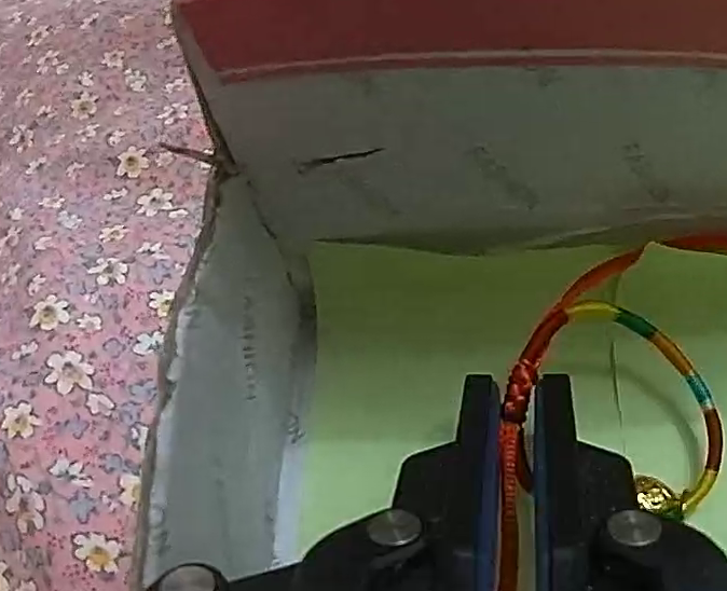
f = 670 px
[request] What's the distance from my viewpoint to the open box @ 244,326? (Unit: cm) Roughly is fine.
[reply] 12 centimetres
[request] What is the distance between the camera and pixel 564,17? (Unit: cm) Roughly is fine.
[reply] 8 centimetres
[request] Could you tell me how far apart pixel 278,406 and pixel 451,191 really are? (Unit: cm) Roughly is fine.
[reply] 6 centimetres
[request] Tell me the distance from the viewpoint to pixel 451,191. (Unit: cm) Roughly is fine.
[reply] 12 centimetres
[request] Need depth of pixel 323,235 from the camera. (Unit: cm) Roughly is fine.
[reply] 13 centimetres
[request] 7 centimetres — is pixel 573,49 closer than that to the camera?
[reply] no
